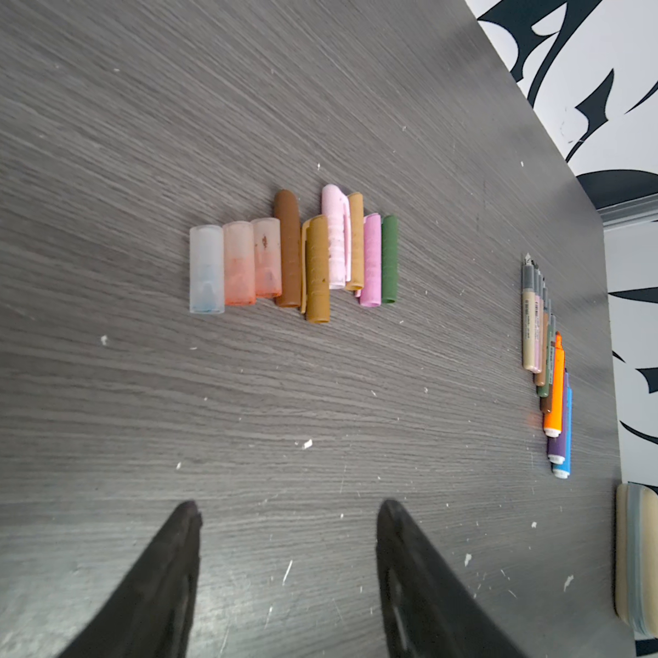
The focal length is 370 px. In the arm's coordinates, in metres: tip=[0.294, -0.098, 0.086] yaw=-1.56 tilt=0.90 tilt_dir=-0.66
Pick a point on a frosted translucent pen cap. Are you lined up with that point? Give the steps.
Frosted translucent pen cap: pixel (204, 236)
Where the gripper would land if lowered vertically: (167, 474)
Gap right in the image ≈ 0.006 m
Gap up in the image ≈ 0.096 m
Image right, in the arm's axes = (cos(yaw), sin(yaw)) = (cos(-1.56), sin(-1.56)) = (0.011, -1.000)
Image up, in the arm's axes = (-sin(yaw), cos(yaw)) = (1.000, 0.011)
Move = gap right × image right + gap up × image up = 0.006 × (0.011, -1.000) + 0.096 × (1.000, 0.011) = (0.096, -0.005) m
Target = tip + move = (0.294, -0.098) + (0.096, -0.005) = (0.390, -0.103) m
Length of the move = √(0.096² + (-0.005)²) = 0.096 m
Lined up (within 0.02 m)? 0.096 ≥ 0.02, so no
